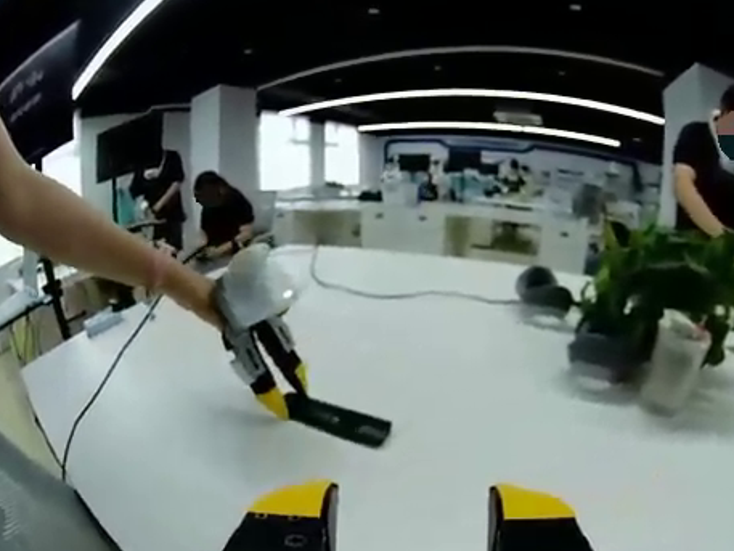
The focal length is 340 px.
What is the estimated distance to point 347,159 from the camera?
5631 mm

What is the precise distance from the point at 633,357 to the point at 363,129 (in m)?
5.829

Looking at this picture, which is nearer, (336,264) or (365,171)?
(336,264)

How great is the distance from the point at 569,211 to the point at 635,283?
9.634 feet

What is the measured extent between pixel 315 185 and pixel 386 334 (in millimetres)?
5148

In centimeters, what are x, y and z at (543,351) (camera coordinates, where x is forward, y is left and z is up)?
(51.1, -29.8, -12.3)

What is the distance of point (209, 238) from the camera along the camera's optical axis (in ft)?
7.266

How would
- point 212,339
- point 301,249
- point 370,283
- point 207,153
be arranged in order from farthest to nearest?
1. point 207,153
2. point 301,249
3. point 370,283
4. point 212,339

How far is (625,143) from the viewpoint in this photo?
4177 millimetres

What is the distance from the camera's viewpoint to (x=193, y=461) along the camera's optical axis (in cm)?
30.4

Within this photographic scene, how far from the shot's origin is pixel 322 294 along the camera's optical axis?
2.688ft

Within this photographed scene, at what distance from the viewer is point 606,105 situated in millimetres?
3400

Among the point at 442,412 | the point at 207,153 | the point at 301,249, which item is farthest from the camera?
the point at 207,153

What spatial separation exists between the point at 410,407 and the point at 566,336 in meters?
0.366

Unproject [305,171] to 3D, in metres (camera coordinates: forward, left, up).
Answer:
(5.580, 1.062, 1.795)

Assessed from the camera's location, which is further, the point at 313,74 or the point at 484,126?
the point at 484,126

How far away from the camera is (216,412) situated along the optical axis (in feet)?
1.295

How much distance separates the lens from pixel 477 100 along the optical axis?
4922 millimetres

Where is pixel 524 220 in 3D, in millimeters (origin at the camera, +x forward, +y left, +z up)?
(2540, -1259, 477)

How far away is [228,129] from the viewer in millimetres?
3652

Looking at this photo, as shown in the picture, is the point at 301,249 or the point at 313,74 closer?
the point at 301,249

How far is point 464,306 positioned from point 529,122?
5.385m

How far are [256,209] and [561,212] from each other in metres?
2.587
